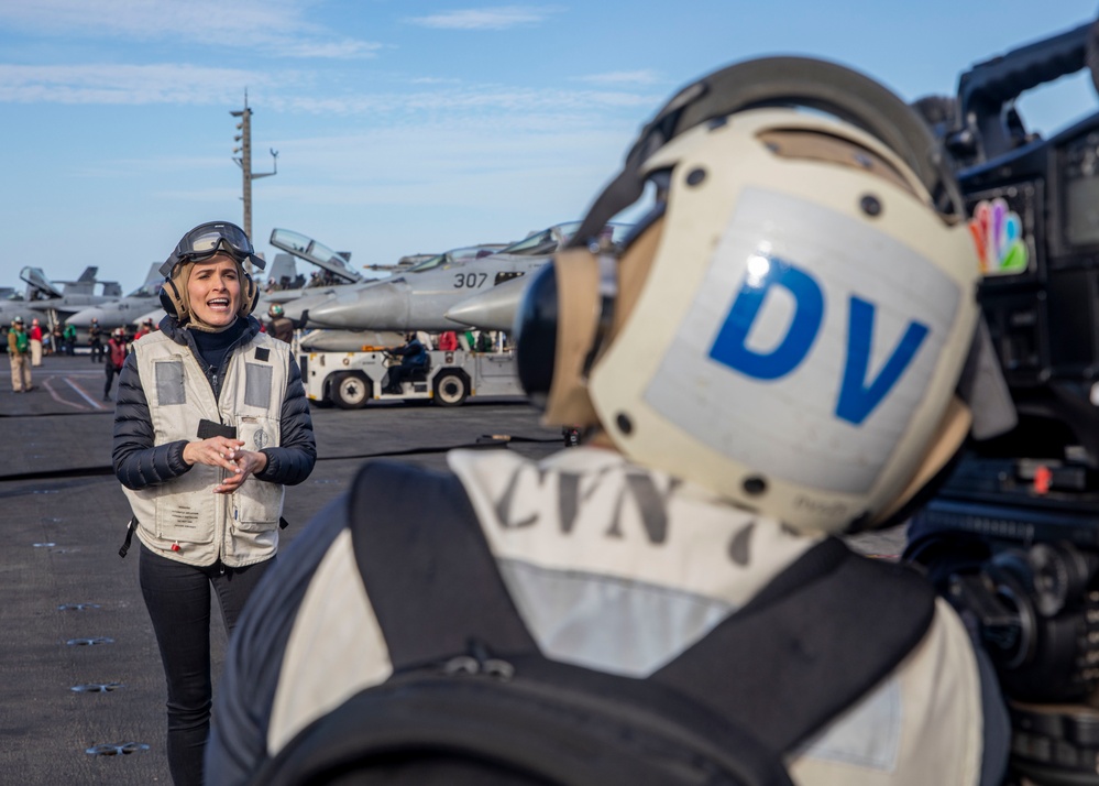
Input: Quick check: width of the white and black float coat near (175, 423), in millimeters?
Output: 566 mm
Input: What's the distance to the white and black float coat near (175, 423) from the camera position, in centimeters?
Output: 493.2 cm
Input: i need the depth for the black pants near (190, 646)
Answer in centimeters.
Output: 479.7 cm
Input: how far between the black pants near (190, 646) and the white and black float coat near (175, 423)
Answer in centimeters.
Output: 63.4 cm
